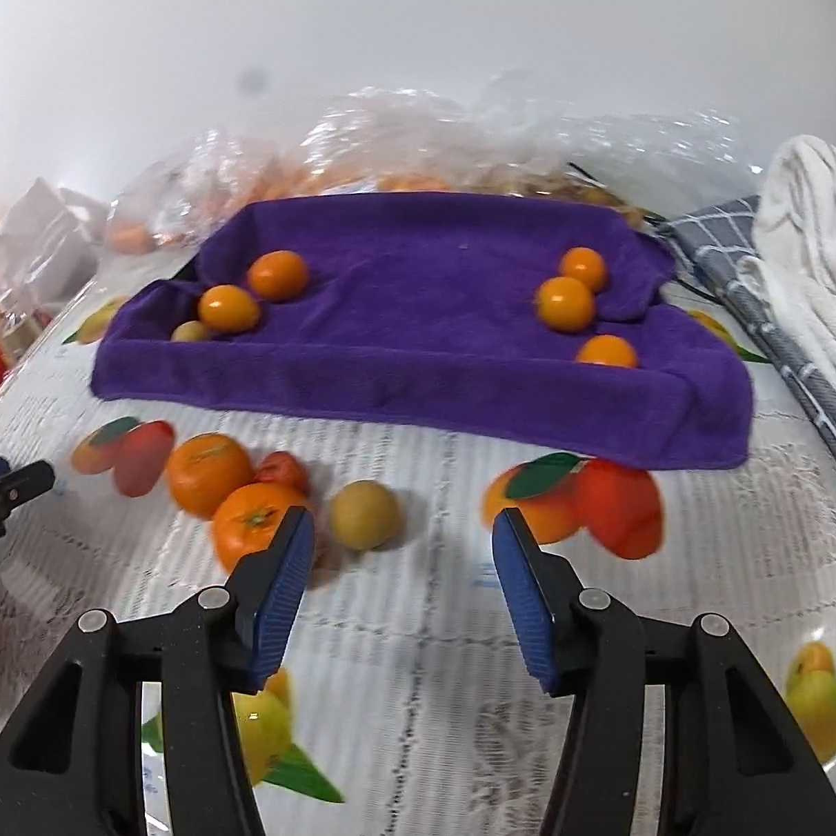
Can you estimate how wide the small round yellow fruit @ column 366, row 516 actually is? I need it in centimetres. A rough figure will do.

Probably around 3cm.

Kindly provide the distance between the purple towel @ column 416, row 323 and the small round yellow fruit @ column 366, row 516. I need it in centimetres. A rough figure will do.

~14cm

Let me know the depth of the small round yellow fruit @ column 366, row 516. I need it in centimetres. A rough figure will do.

Maybe 15cm.

